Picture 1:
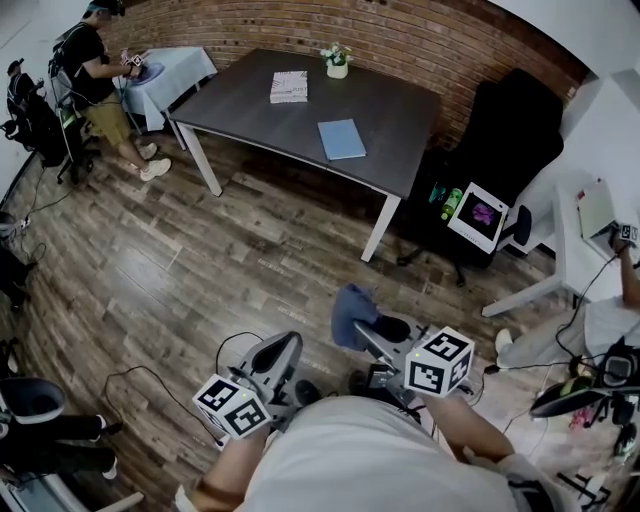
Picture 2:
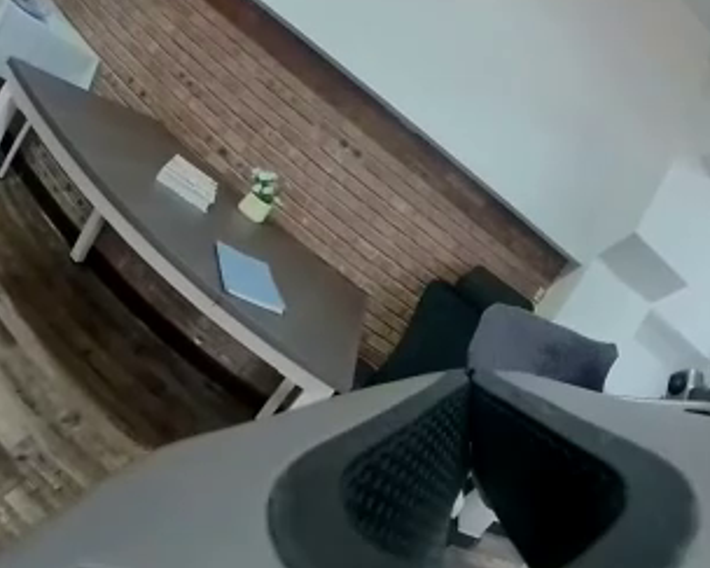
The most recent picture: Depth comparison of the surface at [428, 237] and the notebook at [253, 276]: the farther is the surface at [428, 237].
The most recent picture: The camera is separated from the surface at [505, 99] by 1.2 m.
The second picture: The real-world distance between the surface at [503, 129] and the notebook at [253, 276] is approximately 1.1 m.
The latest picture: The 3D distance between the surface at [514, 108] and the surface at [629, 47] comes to 0.8 m.
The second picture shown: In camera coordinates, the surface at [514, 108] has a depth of 1.2 m.
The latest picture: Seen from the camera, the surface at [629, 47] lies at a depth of 1.1 m.
